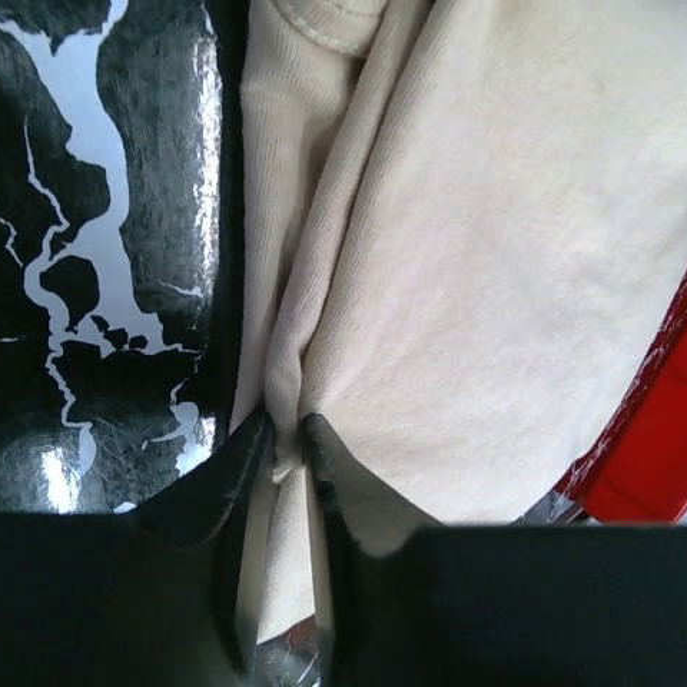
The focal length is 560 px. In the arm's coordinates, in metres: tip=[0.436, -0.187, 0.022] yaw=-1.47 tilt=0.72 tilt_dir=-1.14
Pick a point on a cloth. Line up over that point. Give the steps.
Cloth: pixel (484, 179)
Spot straight below the gripper: (284, 421)
Error right in the picture ≈ 0.058 m
Error up in the picture ≈ 0.055 m
Picture right, in the arm's axes = (cos(yaw), sin(yaw)) = (cos(-1.47), sin(-1.47)) = (0.101, -0.995)
Picture up, in the arm's axes = (-sin(yaw), cos(yaw)) = (0.995, 0.101)
Move = error right × picture right + error up × picture up = 0.058 × (0.101, -0.995) + 0.055 × (0.995, 0.101) = (0.061, -0.052) m
New position = tip + move = (0.436, -0.187) + (0.061, -0.052) = (0.497, -0.239) m
Length of the move = √(0.061² + (-0.052)²) = 0.080 m
Lined up before the move (within 0.02 m)? 0.080 ≥ 0.02, so no
